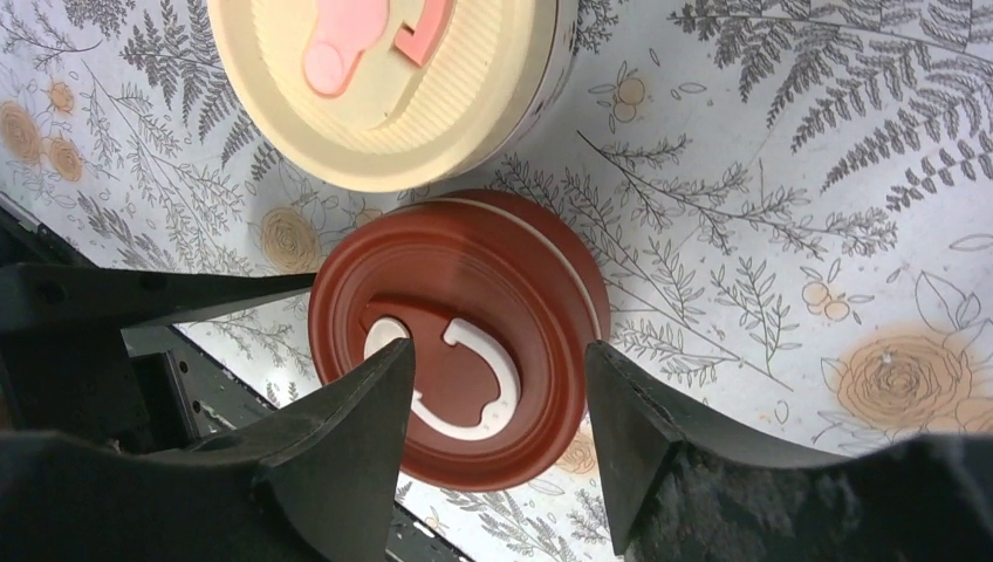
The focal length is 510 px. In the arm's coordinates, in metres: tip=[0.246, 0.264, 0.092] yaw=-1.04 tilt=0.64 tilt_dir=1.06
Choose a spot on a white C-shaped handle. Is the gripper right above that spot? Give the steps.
White C-shaped handle: pixel (464, 334)
Going straight down, the gripper lands at: (521, 322)
Offset right in the image ≈ -0.020 m
Offset up in the image ≈ -0.007 m
Image right, in the arm's axes = (cos(yaw), sin(yaw)) = (cos(-1.04), sin(-1.04)) = (0.506, -0.862)
Image up, in the arm's axes = (-sin(yaw), cos(yaw)) = (0.862, 0.506)
Move = offset right * image right + offset up * image up = -0.020 * (0.506, -0.862) + (-0.007) * (0.862, 0.506) = (-0.016, 0.014) m
Target = tip + move = (0.246, 0.264) + (-0.016, 0.014) = (0.230, 0.278) m
Distance to move = sqrt((-0.016)^2 + 0.014^2) = 0.021 m
Lined up (within 0.02 m)? 0.021 >= 0.02, so no
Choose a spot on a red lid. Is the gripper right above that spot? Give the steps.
Red lid: pixel (466, 274)
Going straight down, the gripper lands at: (521, 322)
Offset right in the image ≈ -0.019 m
Offset up in the image ≈ 0.015 m
Image right, in the arm's axes = (cos(yaw), sin(yaw)) = (cos(-1.04), sin(-1.04)) = (0.506, -0.862)
Image up, in the arm's axes = (-sin(yaw), cos(yaw)) = (0.862, 0.506)
Move = offset right * image right + offset up * image up = -0.019 * (0.506, -0.862) + 0.015 * (0.862, 0.506) = (0.003, 0.024) m
Target = tip + move = (0.246, 0.264) + (0.003, 0.024) = (0.249, 0.288) m
Distance to move = sqrt(0.003^2 + 0.024^2) = 0.024 m
Lined up (within 0.02 m)? 0.024 >= 0.02, so no
